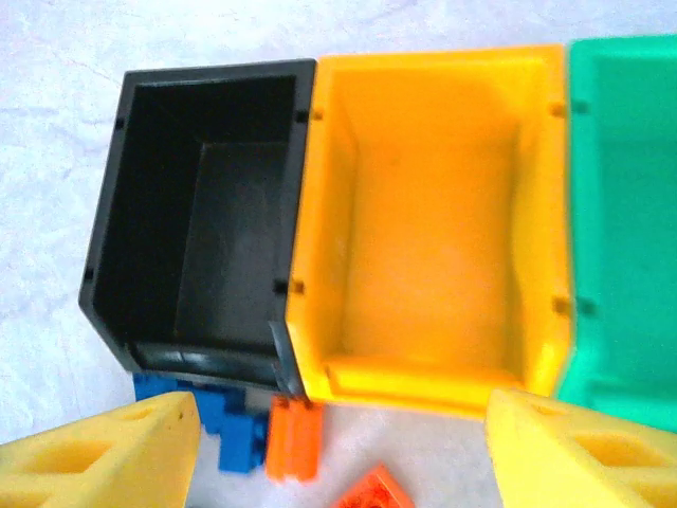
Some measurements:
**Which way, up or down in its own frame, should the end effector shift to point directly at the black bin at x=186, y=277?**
Down

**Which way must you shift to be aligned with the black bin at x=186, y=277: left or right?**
Left

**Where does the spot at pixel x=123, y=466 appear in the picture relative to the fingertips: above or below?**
Below

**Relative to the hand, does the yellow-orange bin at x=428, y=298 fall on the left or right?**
Right

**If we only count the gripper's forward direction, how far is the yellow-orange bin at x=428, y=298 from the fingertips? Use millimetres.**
149 millimetres

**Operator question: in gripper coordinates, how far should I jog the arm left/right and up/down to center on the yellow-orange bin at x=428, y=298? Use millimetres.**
Right: 56 millimetres and down: 64 millimetres

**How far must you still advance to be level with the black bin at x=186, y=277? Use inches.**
7.5 inches

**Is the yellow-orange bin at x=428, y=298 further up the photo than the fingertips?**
Yes

